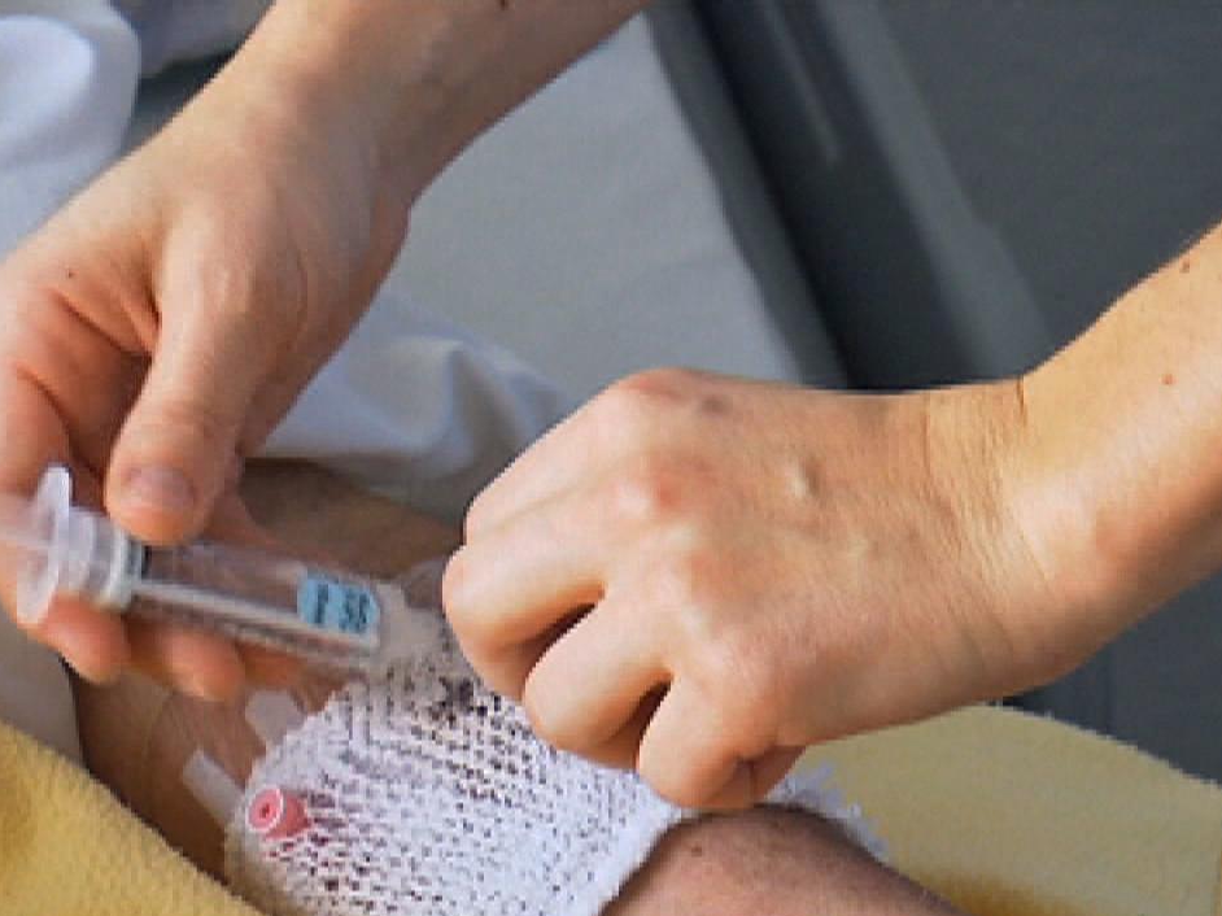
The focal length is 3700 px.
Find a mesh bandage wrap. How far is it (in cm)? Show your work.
Pixel: (453, 866)
Edge pixels: (254, 771), (877, 851)
Apparent size = √((877 − 254)² + (851 − 771)²) = 628 px
Physical size ≈ 11.7 cm
Distance from the camera = focal length × physical size ÷ apparent size = 3700 × 11.7 ÷ 628 = 68.9 cm
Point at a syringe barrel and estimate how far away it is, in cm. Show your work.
Pixel: (217, 587)
Edge pixels: (33, 532), (436, 641)
Apparent size = √((436 − 33)² + (641 − 532)²) = 417 px
Physical size ≈ 7.6 cm
Distance from the camera = focal length × physical size ÷ apparent size = 3700 × 7.6 ÷ 417 = 67.4 cm
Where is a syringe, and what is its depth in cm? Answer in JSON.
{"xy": [70, 549], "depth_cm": 65.5}
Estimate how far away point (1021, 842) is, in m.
0.741
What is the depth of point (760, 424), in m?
0.616
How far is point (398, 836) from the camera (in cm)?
69.5
